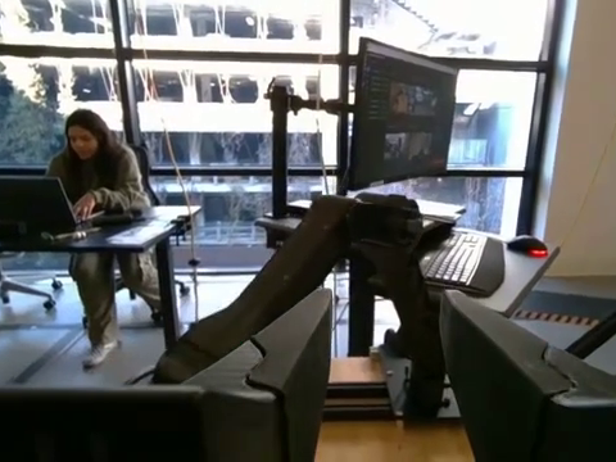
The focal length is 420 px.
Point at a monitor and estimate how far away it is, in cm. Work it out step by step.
Pixel: (407, 84)
Opposite edges: (397, 180), (409, 51)
Apparent size = √((409 − 397)² + (180 − 51)²) = 130 px
True size ≈ 35.8 cm
Distance = focal length × true size / apparent size = 420 × 35.8 / 130 = 115.7 cm
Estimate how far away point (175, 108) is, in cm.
318.2
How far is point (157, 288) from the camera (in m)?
2.529
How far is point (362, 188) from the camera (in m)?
1.096
